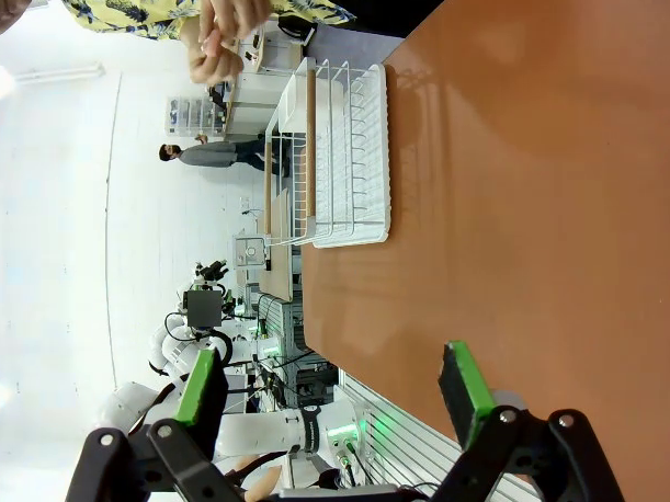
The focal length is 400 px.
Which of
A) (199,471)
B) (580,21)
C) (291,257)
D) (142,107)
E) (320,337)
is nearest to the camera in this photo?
(199,471)

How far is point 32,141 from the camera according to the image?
13.163 ft

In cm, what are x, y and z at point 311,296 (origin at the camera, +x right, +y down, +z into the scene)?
(-6.3, 12.5, 108.2)

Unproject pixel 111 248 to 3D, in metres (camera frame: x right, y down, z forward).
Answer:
(-2.872, -0.045, 4.547)

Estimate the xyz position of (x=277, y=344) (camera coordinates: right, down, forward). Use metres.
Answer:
(-0.315, 0.516, 2.132)

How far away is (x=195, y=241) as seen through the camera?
513.0 centimetres

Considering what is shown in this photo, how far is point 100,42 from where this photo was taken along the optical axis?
4019mm

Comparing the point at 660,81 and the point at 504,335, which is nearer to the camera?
the point at 660,81

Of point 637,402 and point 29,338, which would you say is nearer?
point 637,402

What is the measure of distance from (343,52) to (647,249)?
3714 mm

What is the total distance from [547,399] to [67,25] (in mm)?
5583

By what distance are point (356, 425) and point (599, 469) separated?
1.029 m

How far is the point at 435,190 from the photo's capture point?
20.44 inches

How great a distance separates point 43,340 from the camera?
158.76 inches

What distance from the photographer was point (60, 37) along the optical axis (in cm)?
364.6

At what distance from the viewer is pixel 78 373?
424.5 centimetres

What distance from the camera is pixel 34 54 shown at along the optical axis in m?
3.656

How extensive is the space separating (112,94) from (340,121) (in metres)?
5.179

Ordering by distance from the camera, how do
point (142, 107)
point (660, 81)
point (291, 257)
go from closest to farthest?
point (660, 81) → point (291, 257) → point (142, 107)

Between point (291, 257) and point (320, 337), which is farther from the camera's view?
point (291, 257)

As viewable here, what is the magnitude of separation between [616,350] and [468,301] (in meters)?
0.209

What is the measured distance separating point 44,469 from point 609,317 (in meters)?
6.124

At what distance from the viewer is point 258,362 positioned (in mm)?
2112
